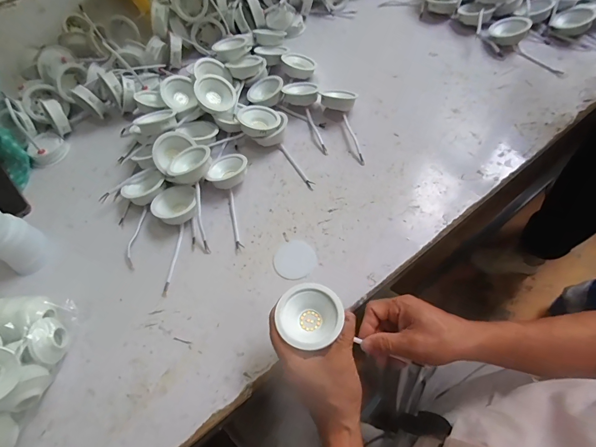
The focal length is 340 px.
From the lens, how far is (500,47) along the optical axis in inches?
26.70

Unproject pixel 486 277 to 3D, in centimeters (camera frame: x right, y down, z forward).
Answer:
(66.8, 19.1, 121.8)

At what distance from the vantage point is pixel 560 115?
1.915 feet

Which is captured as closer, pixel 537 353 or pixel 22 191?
pixel 537 353

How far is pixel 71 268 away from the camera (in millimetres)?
518

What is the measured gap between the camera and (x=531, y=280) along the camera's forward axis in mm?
1196

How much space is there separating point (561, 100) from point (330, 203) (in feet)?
1.49

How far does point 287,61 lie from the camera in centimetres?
68.2

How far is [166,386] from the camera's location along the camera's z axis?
1.388 feet

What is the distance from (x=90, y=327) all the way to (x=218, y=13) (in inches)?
24.88

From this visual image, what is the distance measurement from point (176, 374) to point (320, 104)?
49.2 cm

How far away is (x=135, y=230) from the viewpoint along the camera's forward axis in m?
0.54

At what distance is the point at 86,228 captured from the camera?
55.0 cm

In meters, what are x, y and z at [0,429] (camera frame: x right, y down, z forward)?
(-0.337, 0.234, 0.389)

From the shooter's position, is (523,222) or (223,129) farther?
(523,222)

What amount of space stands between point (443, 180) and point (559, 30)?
445 millimetres

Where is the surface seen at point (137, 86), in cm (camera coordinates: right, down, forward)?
(-31.1, -26.6, 66.8)

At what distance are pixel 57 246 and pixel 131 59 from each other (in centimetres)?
39.5

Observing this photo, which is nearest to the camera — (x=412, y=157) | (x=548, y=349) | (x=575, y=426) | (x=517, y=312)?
(x=575, y=426)

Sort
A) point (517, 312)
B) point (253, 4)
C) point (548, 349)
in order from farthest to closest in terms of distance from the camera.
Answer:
point (517, 312), point (253, 4), point (548, 349)

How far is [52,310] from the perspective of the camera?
451mm

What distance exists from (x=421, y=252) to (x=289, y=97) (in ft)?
1.18

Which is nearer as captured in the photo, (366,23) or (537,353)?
(537,353)
